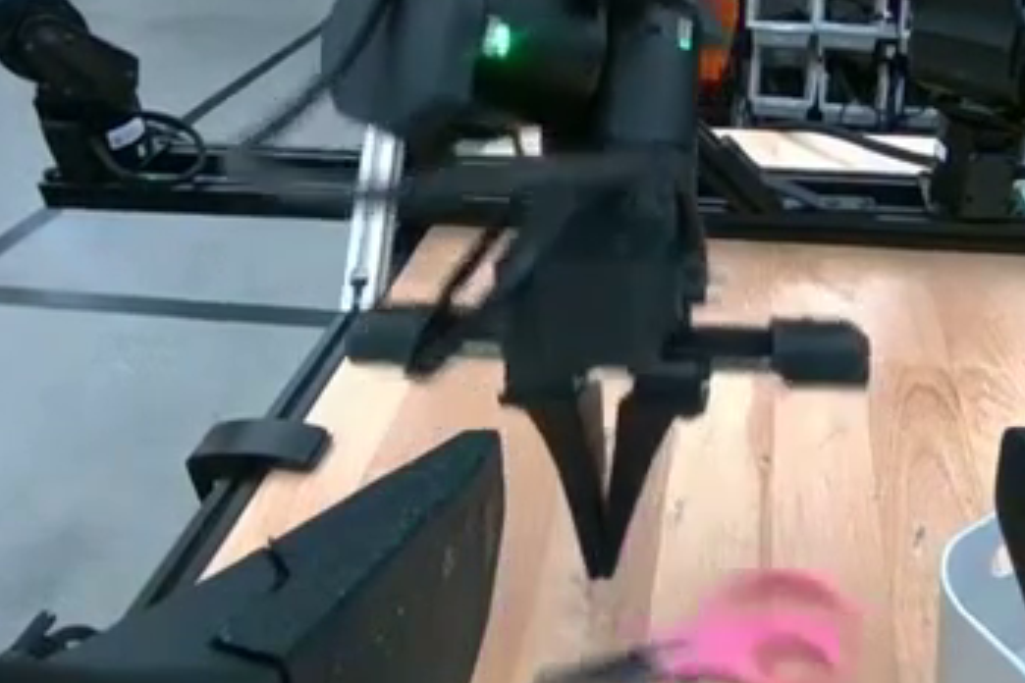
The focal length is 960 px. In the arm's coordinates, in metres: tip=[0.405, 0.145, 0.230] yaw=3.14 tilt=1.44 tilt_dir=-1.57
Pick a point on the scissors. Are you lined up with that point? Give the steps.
Scissors: at (758, 640)
Where the gripper would land if lowered straight down: below the picture
Offset right in the picture ≈ 0.018 m
Offset up in the picture ≈ 0.169 m
Picture right, in the arm's axes = (cos(yaw), sin(yaw)) = (cos(3.14), sin(3.14)) = (-1.000, 0.002)
Picture up, in the arm's axes = (-sin(yaw), cos(yaw)) = (-0.002, -1.000)
Move = offset right × picture right + offset up × picture up = 0.018 × (-1.000, 0.002) + 0.169 × (-0.002, -1.000) = (-0.018, -0.169) m
Goal = tip + move = (0.405, 0.145) + (-0.018, -0.169) = (0.387, -0.024) m
Length of the move = √((-0.018)² + (-0.169)²) = 0.170 m
Lined up (within 0.02 m)? 0.170 ≥ 0.02, so no
